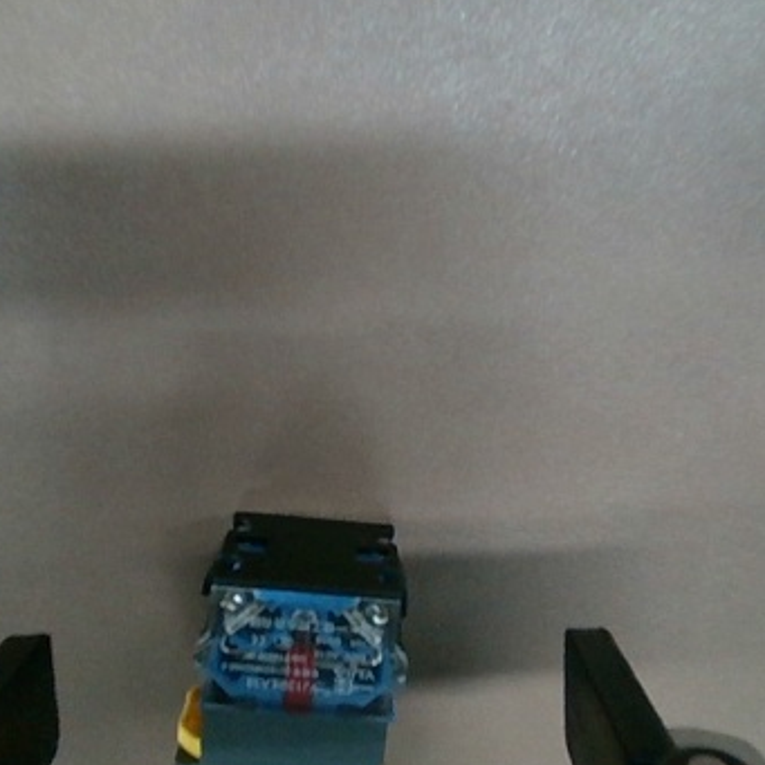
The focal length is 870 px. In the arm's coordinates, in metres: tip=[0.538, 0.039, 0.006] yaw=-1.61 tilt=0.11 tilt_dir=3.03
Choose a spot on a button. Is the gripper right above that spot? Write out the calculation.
Button: pixel (299, 671)
Going straight down, the gripper lands at: (309, 647)
Gap right in the image ≈ 0.000 m
Gap up in the image ≈ 0.010 m (measured parallel to the ground, though from here the point appears below the landing spot)
Image right, in the arm's axes = (cos(yaw), sin(yaw)) = (cos(-1.61), sin(-1.61)) = (-0.039, -0.999)
Image up, in the arm's axes = (-sin(yaw), cos(yaw)) = (0.999, -0.039)
Move = gap right × image right + gap up × image up = 0.000 × (-0.039, -0.999) + 0.010 × (0.999, -0.039) = (0.010, 0.000) m
Target = tip + move = (0.538, 0.039) + (0.010, 0.000) = (0.548, 0.039) m
Length of the move = √(0.010² + 0.000²) = 0.010 m
Lined up (within 0.02 m)? 0.010 < 0.02, so yes
